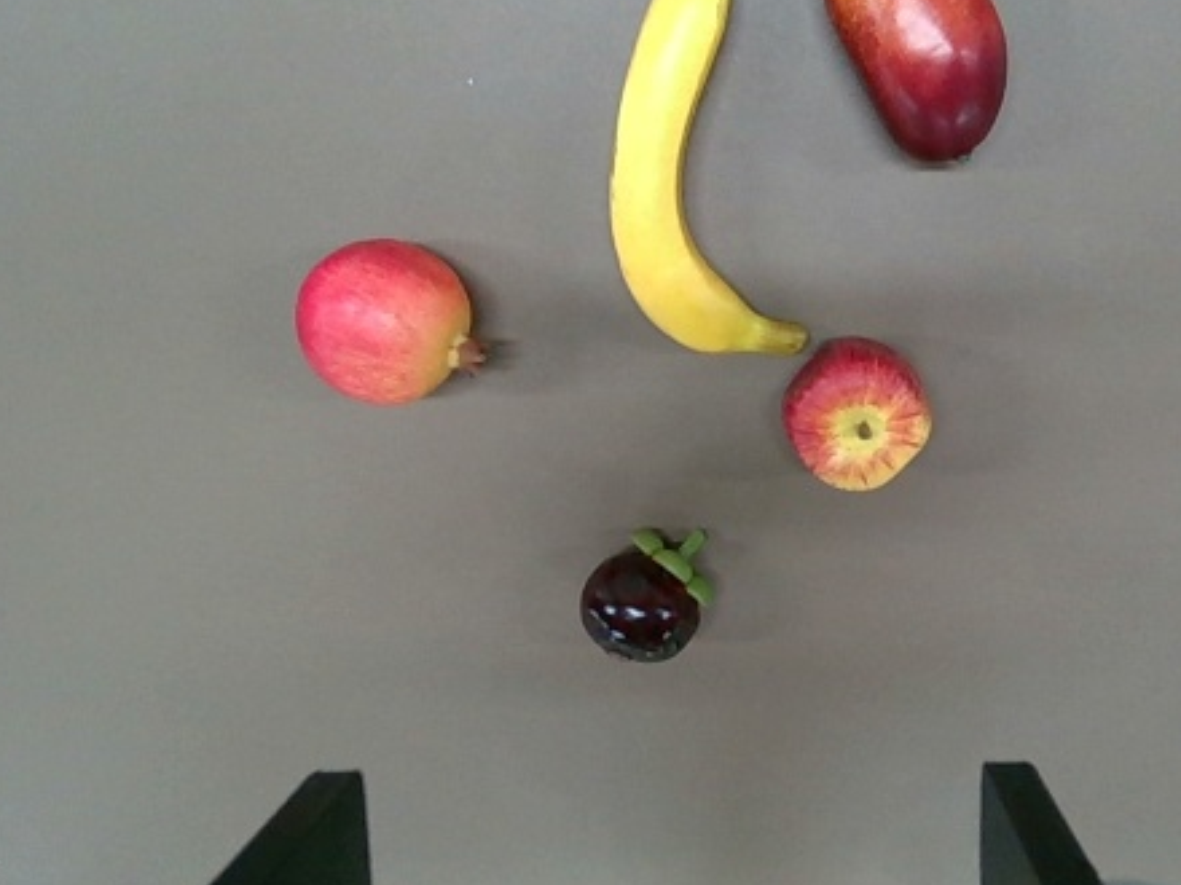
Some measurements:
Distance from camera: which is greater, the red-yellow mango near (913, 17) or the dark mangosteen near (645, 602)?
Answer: The dark mangosteen is the farther one.
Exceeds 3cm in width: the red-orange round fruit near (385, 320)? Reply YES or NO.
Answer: YES
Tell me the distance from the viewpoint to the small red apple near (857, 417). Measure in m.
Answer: Estimated at 0.47m.
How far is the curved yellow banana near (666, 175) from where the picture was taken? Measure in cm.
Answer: Looks like 47cm.
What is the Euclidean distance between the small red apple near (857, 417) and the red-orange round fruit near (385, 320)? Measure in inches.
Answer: It's about 8in.
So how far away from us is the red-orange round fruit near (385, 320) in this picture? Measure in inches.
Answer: The red-orange round fruit near (385, 320) sits about 18in away.
